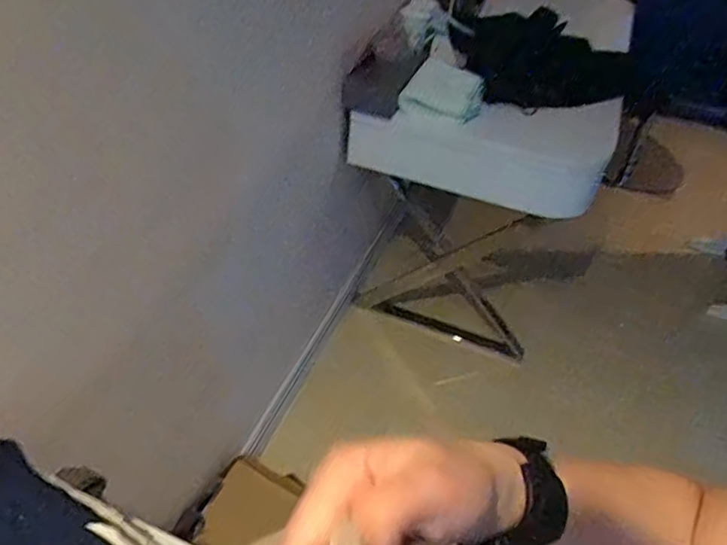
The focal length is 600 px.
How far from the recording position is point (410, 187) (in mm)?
1498

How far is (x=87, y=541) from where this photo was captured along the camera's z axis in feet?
1.604

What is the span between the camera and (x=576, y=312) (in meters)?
1.922

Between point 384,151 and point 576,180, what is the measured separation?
0.462 m

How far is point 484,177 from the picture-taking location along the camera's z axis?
54.51 inches

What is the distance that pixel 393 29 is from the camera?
4.383ft

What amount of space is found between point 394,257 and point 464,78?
0.600 meters

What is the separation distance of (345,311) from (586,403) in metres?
0.804

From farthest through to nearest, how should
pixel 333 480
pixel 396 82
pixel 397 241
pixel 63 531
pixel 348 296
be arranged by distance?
pixel 348 296, pixel 397 241, pixel 396 82, pixel 63 531, pixel 333 480

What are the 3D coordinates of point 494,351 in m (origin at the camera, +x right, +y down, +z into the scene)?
(0.398, 0.240, 1.817)

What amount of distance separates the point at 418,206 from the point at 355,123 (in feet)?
1.013

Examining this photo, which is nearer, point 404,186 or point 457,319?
point 404,186

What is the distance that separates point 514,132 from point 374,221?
47.2 centimetres

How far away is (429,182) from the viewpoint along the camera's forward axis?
4.589ft

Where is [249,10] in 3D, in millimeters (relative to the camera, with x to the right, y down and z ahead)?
(-260, -598, 1359)

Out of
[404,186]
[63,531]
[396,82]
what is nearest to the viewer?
[63,531]

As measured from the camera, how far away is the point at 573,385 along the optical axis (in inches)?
73.40

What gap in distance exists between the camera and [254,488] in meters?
1.265

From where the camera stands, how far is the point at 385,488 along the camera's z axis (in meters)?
0.234

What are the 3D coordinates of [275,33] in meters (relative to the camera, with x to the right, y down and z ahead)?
(-0.202, -0.545, 1.360)

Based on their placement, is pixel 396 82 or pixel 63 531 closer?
pixel 63 531

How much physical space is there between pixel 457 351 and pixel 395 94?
852mm
